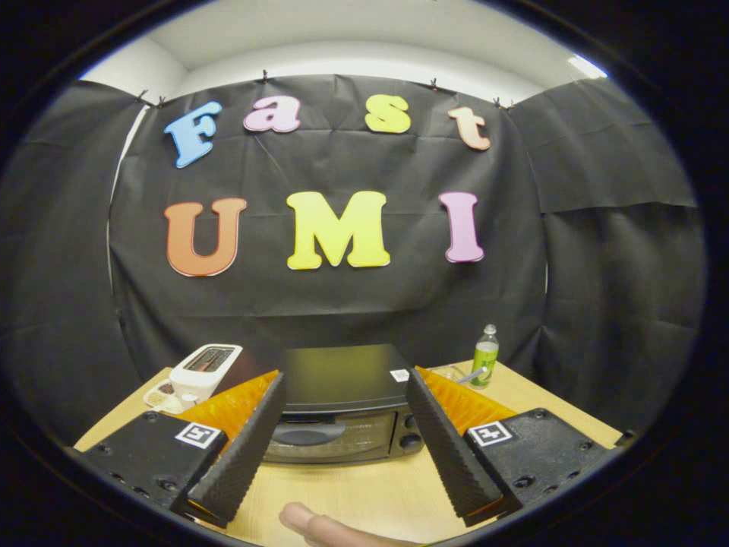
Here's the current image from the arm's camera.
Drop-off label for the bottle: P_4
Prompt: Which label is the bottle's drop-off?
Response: The bottle's drop-off label is P_4.

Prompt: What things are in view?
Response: Toaster oven, bottle, white appliance, colourful letters, black curtain, table, gripper jaws, fingers

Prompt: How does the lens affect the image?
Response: The wide fisheye lens bends the scene and leaves dark corners around it.

Prompt: Distance of the surface at [538, 364] from the lens? Round it.
Response: From the viewpoint of this photo, the surface at [538, 364] is 90 cm away.

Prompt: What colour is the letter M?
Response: The letter M is yellow.

